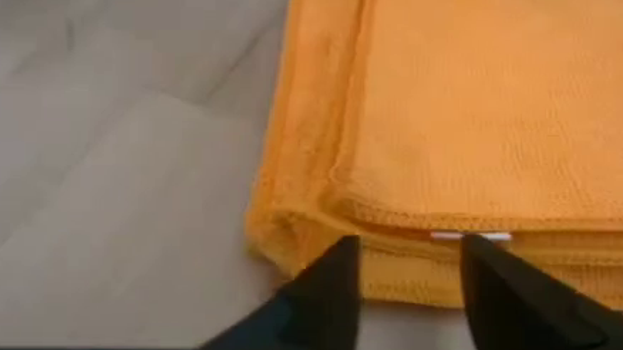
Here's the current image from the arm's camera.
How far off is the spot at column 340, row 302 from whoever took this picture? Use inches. 3.0 inches
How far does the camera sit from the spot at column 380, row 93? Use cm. 14.0 centimetres
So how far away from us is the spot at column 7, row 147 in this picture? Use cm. 15.2 centimetres
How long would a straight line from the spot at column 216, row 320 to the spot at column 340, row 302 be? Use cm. 5.6 centimetres
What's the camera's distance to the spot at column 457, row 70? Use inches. 5.9 inches
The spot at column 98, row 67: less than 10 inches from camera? Yes
